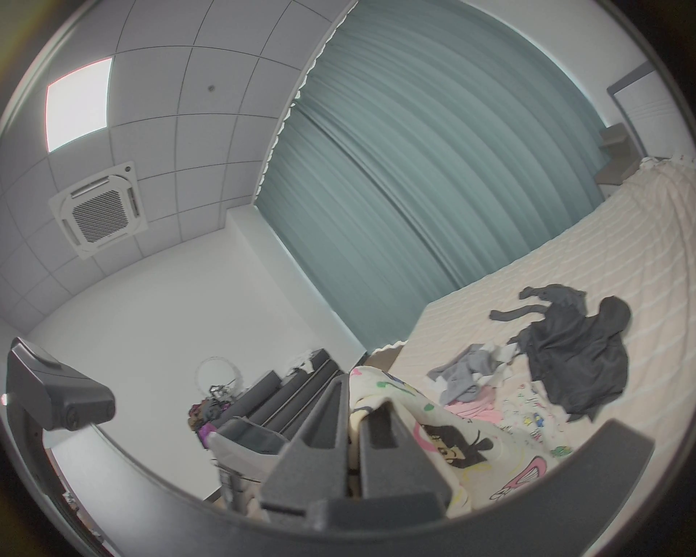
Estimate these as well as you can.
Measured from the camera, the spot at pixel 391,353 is 7.0 feet away.
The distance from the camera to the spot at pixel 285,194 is 7.2 feet.
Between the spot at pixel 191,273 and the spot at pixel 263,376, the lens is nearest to the spot at pixel 263,376.
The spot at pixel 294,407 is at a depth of 5.7 feet.
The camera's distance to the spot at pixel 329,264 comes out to 7.4 feet.
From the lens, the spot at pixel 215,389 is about 5.3 feet away.
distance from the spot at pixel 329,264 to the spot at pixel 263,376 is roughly 4.9 feet
